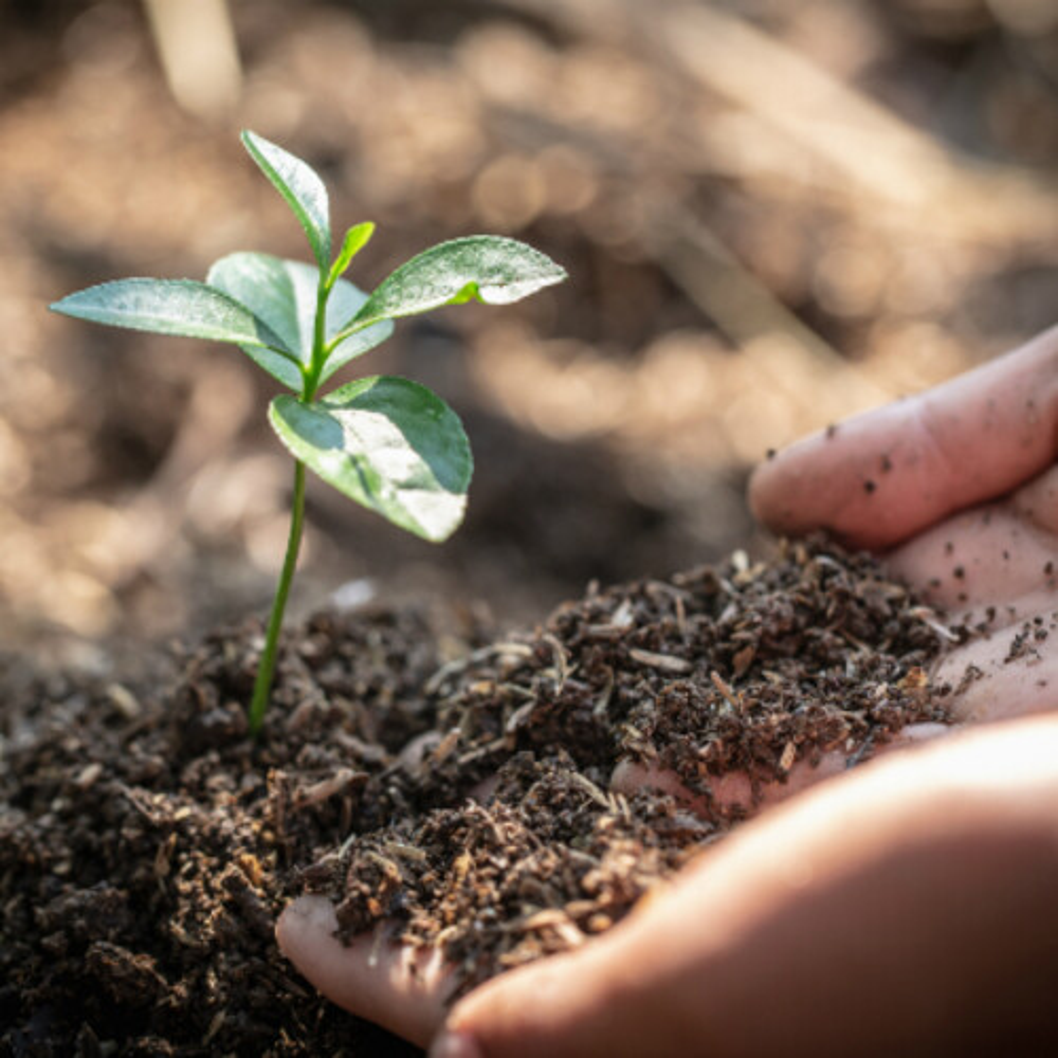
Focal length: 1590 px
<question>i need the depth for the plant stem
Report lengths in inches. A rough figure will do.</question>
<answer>~12 inches</answer>
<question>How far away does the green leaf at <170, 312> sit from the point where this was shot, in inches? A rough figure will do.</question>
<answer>~10 inches</answer>
